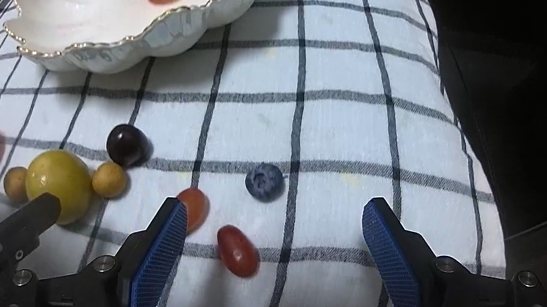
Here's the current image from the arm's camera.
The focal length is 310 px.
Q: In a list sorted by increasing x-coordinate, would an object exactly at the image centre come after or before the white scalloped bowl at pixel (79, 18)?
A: after
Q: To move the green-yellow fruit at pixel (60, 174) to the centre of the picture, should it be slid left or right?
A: right
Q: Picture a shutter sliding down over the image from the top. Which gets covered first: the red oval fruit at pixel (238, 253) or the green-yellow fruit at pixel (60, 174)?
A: the green-yellow fruit
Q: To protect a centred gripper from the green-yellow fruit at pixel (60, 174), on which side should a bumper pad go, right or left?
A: left
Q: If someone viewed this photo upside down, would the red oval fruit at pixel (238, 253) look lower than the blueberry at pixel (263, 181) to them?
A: no
